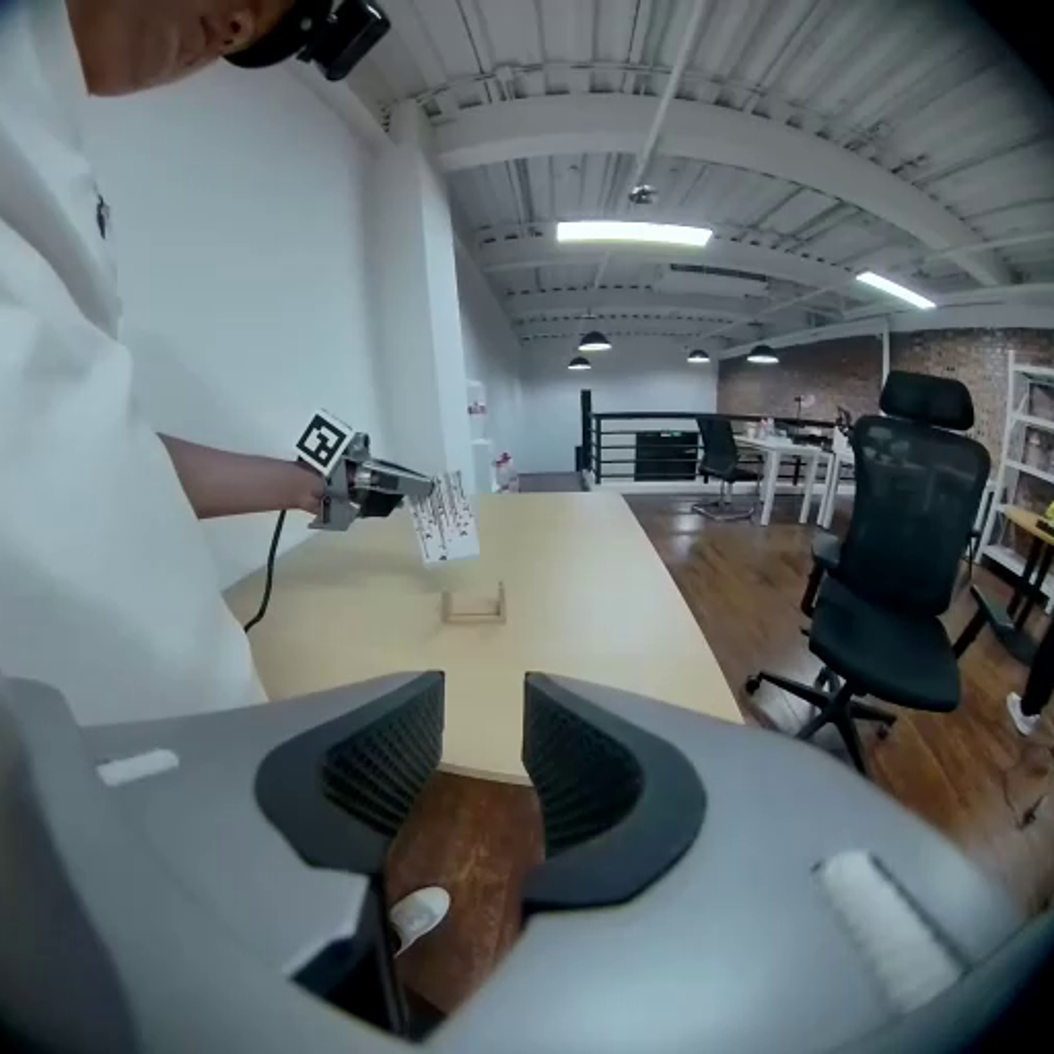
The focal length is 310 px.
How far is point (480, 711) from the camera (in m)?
0.338
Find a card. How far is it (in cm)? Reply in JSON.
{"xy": [445, 517], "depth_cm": 44.0}
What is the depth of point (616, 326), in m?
4.600
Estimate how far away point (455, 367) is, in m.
1.639
